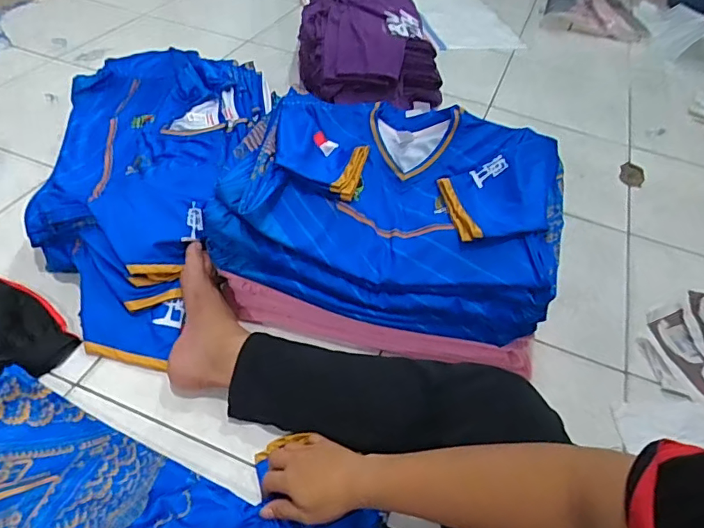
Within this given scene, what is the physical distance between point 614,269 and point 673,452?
75.0cm

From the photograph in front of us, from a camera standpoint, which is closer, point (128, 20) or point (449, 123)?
point (449, 123)

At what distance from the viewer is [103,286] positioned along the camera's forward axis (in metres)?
0.840

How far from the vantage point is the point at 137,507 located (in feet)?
2.129

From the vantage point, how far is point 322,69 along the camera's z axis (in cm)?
133.9

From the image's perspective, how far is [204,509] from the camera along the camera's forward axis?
2.080 feet

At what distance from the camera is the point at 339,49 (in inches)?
51.73

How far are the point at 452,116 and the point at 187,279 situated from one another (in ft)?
1.681

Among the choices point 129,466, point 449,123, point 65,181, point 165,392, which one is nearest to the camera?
point 129,466

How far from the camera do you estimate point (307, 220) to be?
2.530 ft

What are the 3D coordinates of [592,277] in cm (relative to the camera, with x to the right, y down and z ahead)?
(48.5, 2.8, 102.6)

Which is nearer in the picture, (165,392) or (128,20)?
(165,392)

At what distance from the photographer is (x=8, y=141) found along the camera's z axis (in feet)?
3.962

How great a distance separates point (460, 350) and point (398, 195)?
0.918ft

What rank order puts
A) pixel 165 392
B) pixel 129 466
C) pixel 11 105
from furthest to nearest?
pixel 11 105 → pixel 165 392 → pixel 129 466

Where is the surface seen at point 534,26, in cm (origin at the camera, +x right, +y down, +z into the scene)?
(74.8, -97.6, 208.9)

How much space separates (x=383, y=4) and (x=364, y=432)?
1.528m

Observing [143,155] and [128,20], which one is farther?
[128,20]

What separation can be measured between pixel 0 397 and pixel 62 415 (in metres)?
0.088

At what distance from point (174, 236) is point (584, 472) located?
26.39 inches

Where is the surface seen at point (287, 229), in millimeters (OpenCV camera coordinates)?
(-96, -51, 761)

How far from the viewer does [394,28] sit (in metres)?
1.668

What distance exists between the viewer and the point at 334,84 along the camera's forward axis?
1.331m
